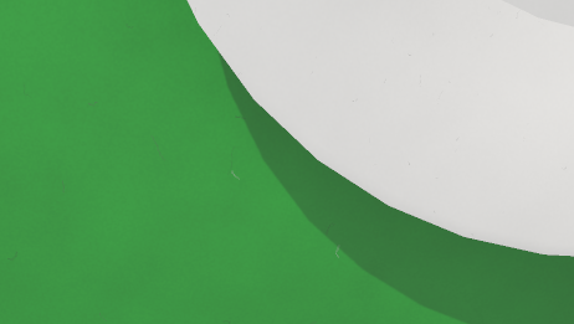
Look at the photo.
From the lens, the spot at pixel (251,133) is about 216 mm away.
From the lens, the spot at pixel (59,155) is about 212 mm away.
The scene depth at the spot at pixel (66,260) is 223 mm.
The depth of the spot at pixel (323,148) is 194 mm.
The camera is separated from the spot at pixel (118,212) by 220 mm.
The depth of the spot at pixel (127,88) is 207 mm.
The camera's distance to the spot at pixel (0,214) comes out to 216 mm.
